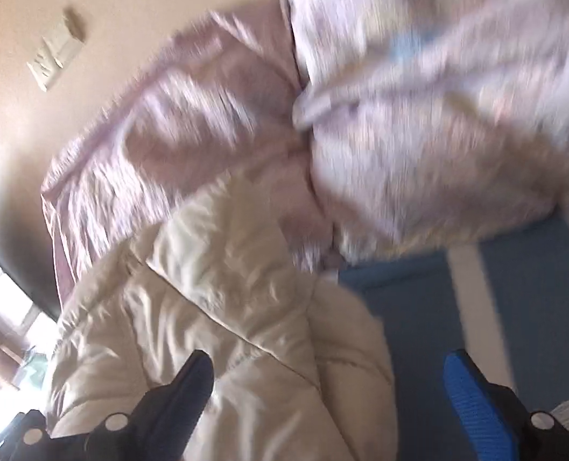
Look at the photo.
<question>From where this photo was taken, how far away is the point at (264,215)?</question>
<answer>I'd estimate 19.8 centimetres.</answer>
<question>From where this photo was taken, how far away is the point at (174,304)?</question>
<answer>I'd estimate 17.1 centimetres.</answer>
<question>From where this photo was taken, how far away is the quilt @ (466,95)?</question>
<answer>I'd estimate 22.4 centimetres.</answer>
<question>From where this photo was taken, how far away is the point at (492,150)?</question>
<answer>I'd estimate 21.5 centimetres.</answer>
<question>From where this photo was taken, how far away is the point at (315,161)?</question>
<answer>I'd estimate 32.4 centimetres.</answer>
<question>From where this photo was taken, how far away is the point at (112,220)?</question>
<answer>I'd estimate 40.3 centimetres.</answer>
